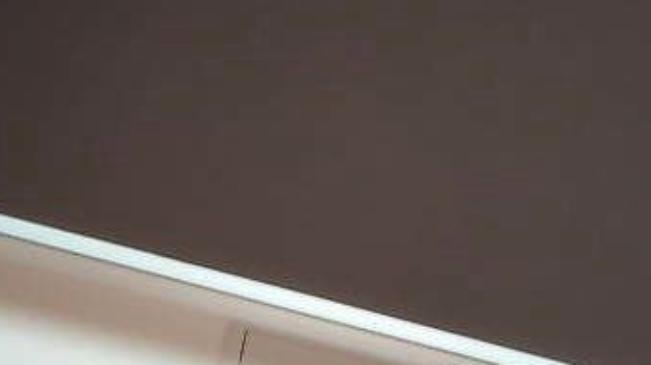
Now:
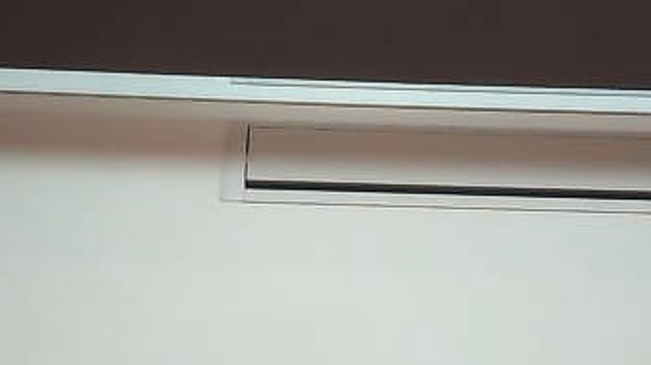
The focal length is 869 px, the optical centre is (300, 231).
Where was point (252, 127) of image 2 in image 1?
[248, 331]
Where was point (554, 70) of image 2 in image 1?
[526, 340]
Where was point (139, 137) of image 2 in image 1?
[146, 321]
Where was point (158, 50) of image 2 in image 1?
[182, 243]
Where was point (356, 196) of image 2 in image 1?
out of view
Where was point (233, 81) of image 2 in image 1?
[241, 281]
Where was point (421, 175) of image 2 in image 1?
out of view
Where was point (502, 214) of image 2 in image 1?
out of view
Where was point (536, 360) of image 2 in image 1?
out of view
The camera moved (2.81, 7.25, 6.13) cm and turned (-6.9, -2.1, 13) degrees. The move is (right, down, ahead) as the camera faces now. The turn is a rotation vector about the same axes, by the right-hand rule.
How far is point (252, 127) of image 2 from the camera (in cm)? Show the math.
In image 1: (248, 331)
Lens distortion: small
Corrected for the turn = (248, 331) rotated by (6.9, 2.1, -13) degrees = (292, 232)
Shift in y = 232 − 127 = 105 px
Pixels from centre = 232 − 231 = 1 px
Depth = (focal length × move down − pixels from centre × move ahead) / shift = (869 × 7.25 − 1 × 6.13) / 105 = (6300.25 − 6.13) / 105 = 6294.12 / 105 = 59.9 cm
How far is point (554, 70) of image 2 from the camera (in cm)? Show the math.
In image 1: (526, 340)
Lens distortion: small
Corrected for the turn = (526, 340) rotated by (6.9, 2.1, -13) degrees = (566, 179)
Shift in y = 179 − 70 = 109 px
Pixels from centre = 179 − 231 = -52 px
Depth = (focal length × move down − pixels from centre × move ahead) / shift = (869 × 7.25 − (-52) × 6.13) / 109 = (6300.25 − (-318.76)) / 109 = 6619.01 / 109 = 60.7 cm
